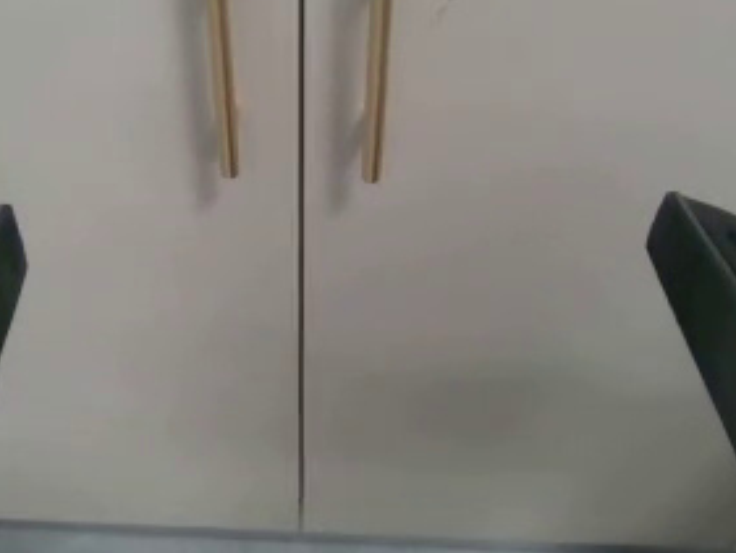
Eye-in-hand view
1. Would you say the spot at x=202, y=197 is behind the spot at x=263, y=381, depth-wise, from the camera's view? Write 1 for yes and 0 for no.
0
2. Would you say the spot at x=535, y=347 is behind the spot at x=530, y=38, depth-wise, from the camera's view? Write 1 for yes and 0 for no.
1
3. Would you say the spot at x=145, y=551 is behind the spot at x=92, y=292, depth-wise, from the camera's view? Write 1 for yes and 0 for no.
1
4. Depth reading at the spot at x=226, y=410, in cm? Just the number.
63.0
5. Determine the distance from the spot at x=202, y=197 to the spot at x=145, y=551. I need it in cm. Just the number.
49.7
